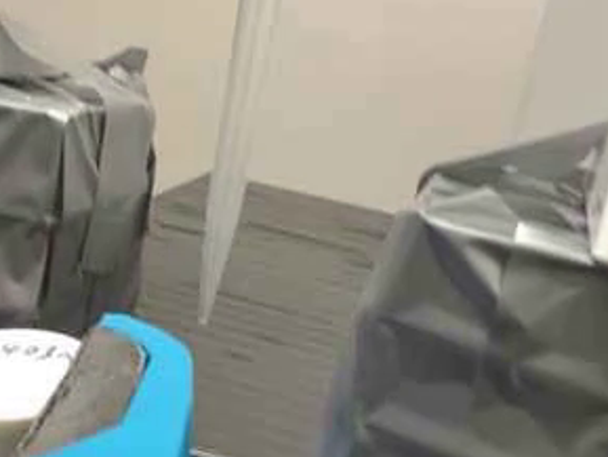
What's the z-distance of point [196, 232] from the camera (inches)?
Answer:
24.8
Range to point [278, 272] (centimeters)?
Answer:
57.6
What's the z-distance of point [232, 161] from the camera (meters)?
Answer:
0.280
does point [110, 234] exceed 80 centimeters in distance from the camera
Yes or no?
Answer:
no
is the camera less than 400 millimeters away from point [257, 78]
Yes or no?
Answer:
yes
